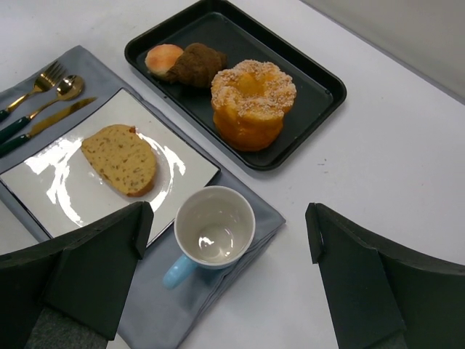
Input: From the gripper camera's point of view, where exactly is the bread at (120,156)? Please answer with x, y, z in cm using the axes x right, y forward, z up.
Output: (-16.3, 39.0, 2.2)
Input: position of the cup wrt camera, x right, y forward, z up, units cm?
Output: (-3.0, 36.1, -6.0)
